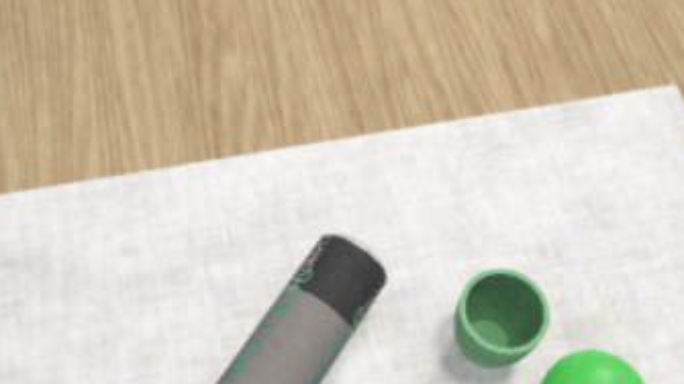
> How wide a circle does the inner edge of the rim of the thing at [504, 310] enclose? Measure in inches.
1.9 inches.
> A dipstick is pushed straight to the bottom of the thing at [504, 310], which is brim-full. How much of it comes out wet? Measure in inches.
2.2 inches.
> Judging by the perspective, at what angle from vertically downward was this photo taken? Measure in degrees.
29°.
